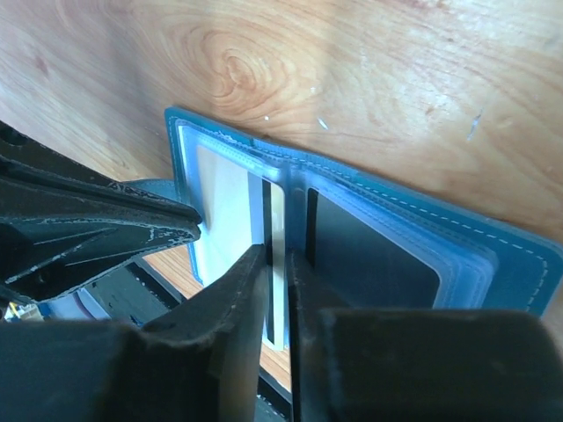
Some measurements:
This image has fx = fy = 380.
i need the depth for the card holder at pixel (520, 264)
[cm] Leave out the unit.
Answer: 8.9
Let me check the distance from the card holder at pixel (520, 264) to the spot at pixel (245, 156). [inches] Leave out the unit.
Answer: 3.6
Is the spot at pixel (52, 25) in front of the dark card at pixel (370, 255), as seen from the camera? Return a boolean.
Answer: false
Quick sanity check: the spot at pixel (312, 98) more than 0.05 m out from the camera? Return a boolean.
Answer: true
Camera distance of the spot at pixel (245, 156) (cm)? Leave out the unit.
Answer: 13.9
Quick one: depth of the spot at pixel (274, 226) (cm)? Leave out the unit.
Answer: 14.1
